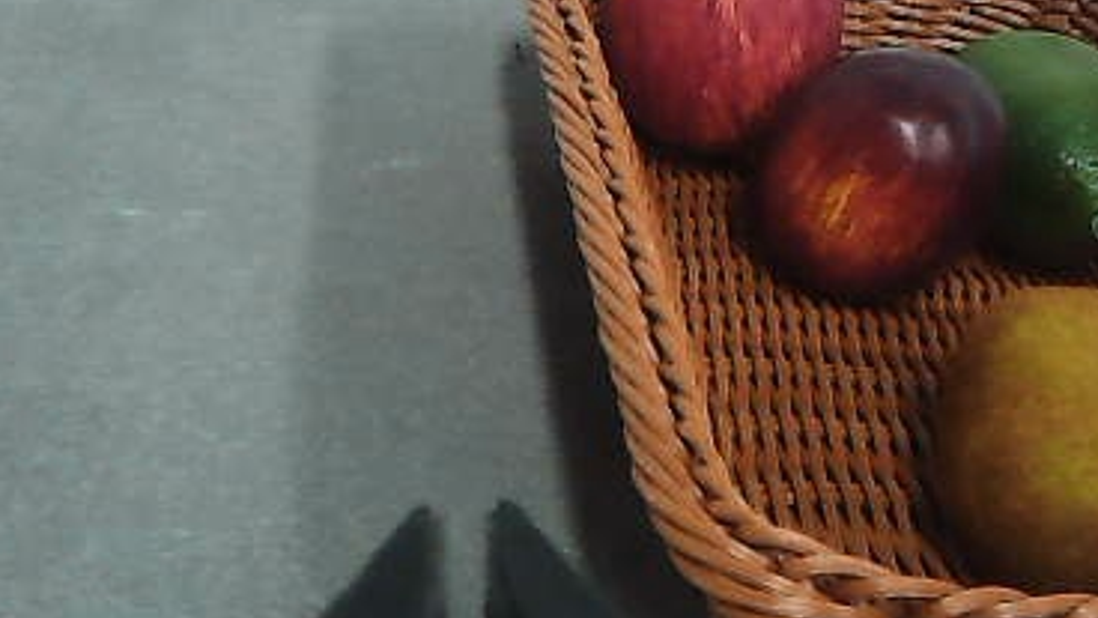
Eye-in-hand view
<question>Please tell me the depth of the red apple seen at (720, 16) as seen from the camera. Answer in cm. A rough figure will do. Leave out the unit.</question>
<answer>37</answer>
<question>Width of the dark red fruit seen at (878, 162) greater than 13 cm? (Y/N)</question>
<answer>N.</answer>
<question>How far is the green fruit seen at (1072, 138) away from the red apple seen at (720, 16)? Answer in cm. A rough figure will do. Leave out the unit.</question>
<answer>10</answer>
<question>Who's farther from the camera here, the dark red fruit seen at (878, 162) or the yellowish fruit seen at (1096, 437)?</question>
<answer>dark red fruit</answer>
